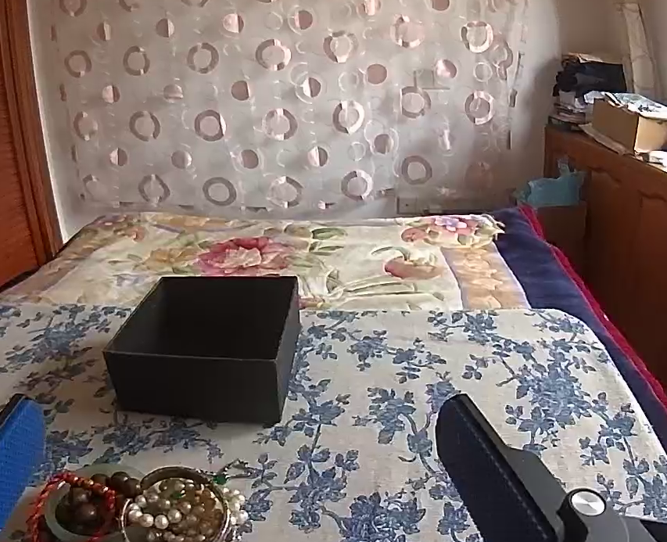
The spot at x=53, y=293 lies at roughly 99.9cm from the camera.
Of the pair the blue-flowered cloth at x=399, y=521 and the spot at x=366, y=127, the one farther out is the spot at x=366, y=127.
Looking at the spot at x=480, y=66 and the spot at x=294, y=439, the one further back is the spot at x=480, y=66.
